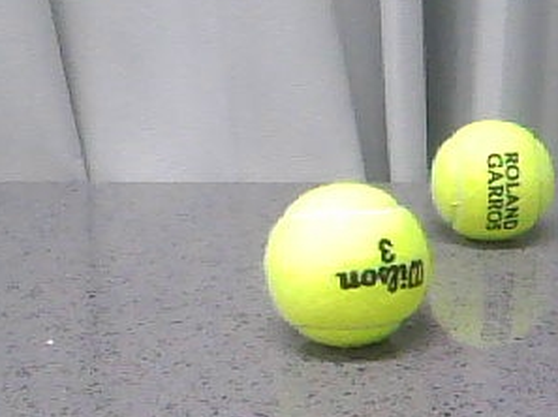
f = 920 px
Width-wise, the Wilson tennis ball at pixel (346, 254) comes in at 6.5 cm.
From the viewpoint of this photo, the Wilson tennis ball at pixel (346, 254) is 35.4 cm away.
